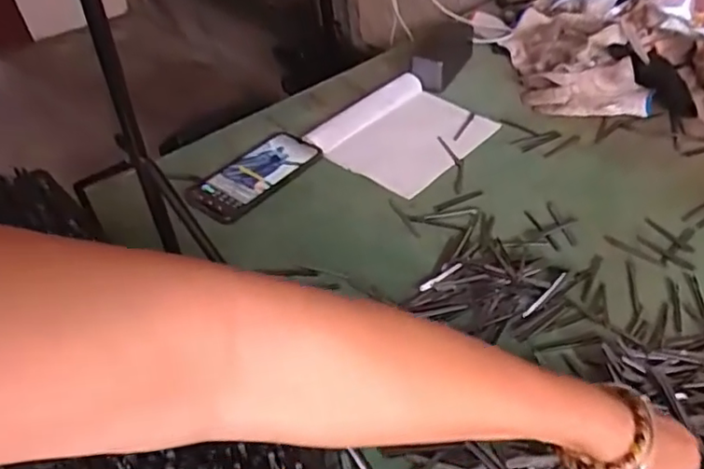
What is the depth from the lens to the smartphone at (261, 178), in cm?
70.1
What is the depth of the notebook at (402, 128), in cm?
76.5
